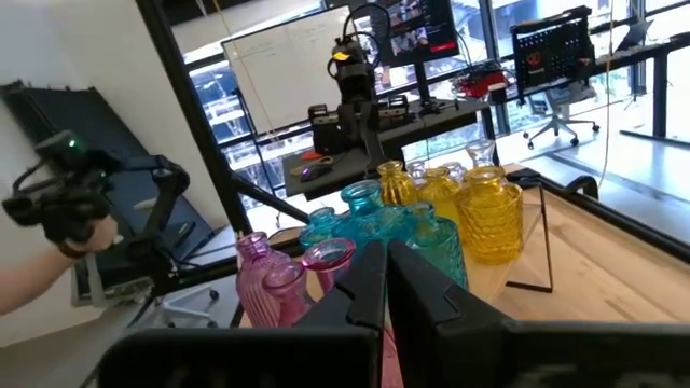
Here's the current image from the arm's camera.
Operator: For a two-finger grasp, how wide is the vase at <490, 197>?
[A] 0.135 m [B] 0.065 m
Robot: B
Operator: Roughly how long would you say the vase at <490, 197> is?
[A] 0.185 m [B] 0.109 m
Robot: B
